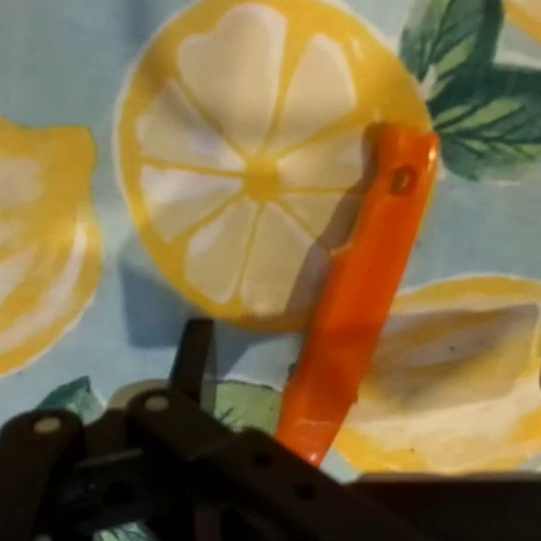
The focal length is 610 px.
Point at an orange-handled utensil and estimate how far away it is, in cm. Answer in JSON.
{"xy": [370, 260], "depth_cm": 14.9}
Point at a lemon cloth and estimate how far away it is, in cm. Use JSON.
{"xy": [50, 165], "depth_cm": 13.9}
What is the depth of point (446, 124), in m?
0.14
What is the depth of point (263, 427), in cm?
17.4
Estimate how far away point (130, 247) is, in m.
0.15
